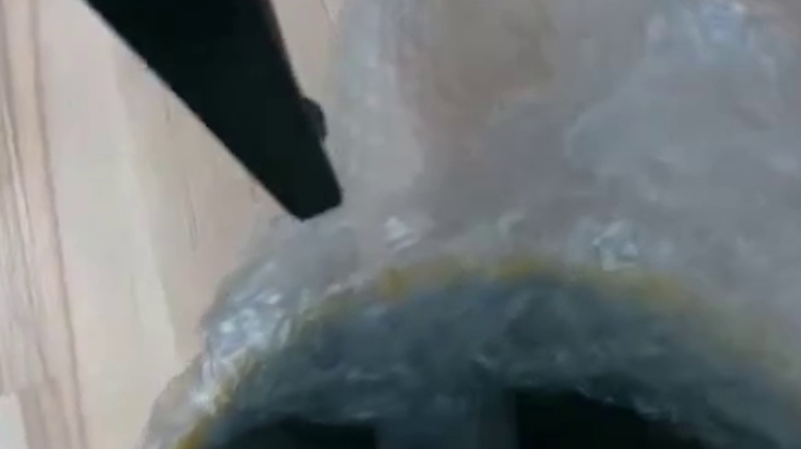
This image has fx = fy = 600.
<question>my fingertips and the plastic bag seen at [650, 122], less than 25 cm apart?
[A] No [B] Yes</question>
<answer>B</answer>
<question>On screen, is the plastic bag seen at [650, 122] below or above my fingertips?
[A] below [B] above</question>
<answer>B</answer>
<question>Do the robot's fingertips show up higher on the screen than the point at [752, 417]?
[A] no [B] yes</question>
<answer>B</answer>
